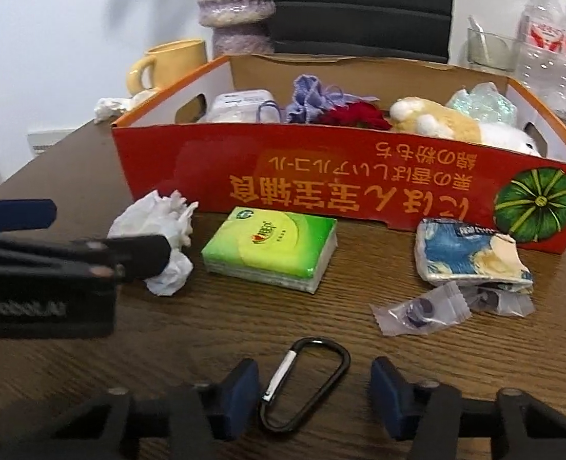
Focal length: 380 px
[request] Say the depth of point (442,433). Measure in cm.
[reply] 6.5 cm
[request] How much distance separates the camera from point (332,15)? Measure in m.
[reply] 0.490 m
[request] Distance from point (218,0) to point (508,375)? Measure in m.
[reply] 0.605 m
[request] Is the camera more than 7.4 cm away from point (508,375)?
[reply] yes
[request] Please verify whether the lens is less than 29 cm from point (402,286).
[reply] yes
